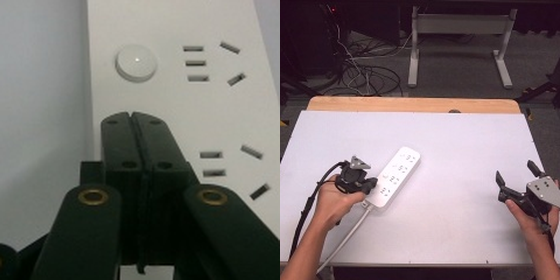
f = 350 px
Query: Would the round button @ (134, 63) be more than 0.07 metres from the camera in this shot?
Options: No | Yes
Result: Yes
Query: What distance separates the spot at (114, 176) from the camera?
Options: 0.039 metres | 0.080 metres | 0.167 metres
Result: 0.080 metres
Query: From where this photo was taken, how far away is the spot at (264, 37)?
Options: 0.056 metres | 0.102 metres | 0.030 metres | 0.185 metres
Result: 0.185 metres
Query: The spot at (5, 80) or the spot at (213, 199), which one's closer?
Options: the spot at (5, 80) | the spot at (213, 199)
Result: the spot at (213, 199)
Query: Please give distance of the round button @ (134, 63) from the spot at (49, 58).
Options: 0.104 metres | 0.054 metres
Result: 0.054 metres
